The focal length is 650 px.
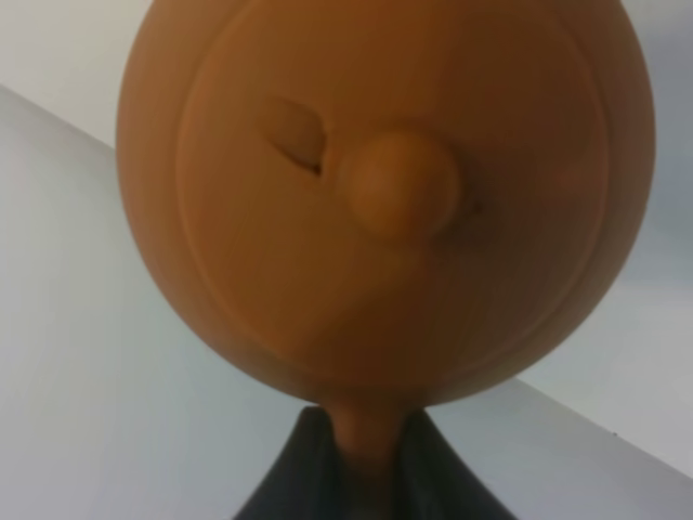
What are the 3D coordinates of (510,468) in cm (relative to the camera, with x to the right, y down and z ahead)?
(8.1, 10.5, 33.9)

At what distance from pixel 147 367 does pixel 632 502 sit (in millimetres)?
261

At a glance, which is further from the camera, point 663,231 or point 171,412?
point 171,412

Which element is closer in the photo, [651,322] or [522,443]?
[651,322]

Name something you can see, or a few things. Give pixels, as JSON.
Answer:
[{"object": "round knob", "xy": [402, 186]}]

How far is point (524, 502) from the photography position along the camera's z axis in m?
0.334

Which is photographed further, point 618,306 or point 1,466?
point 1,466

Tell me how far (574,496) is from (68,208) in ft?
1.067

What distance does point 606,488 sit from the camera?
1.080ft

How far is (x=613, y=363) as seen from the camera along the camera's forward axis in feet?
0.928

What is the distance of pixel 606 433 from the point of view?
1.083ft

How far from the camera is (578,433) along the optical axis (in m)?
0.333

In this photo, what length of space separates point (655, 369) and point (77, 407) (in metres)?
0.288

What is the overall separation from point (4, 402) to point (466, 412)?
247mm

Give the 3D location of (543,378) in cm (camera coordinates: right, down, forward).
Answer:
(9.2, 5.5, 31.9)

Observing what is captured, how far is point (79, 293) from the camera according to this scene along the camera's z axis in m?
0.379

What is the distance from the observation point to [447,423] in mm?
347

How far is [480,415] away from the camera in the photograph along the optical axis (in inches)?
13.60
